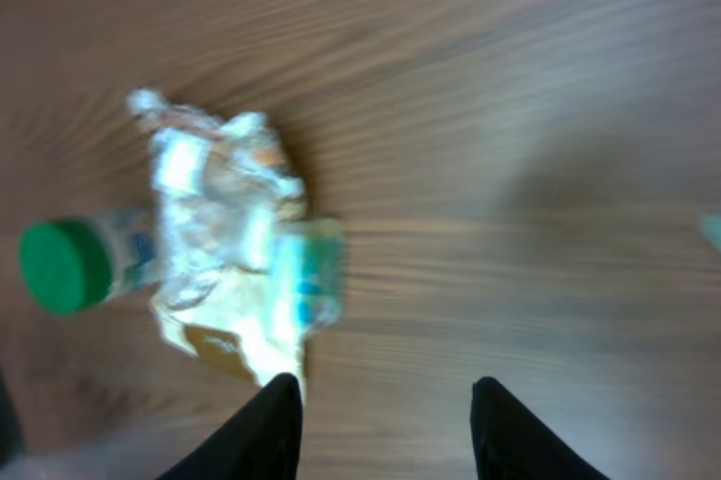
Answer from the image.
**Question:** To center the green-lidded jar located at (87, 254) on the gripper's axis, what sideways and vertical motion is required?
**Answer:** 0.206 metres to the left, 0.059 metres down

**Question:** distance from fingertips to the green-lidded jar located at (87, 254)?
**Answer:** around 0.284 metres

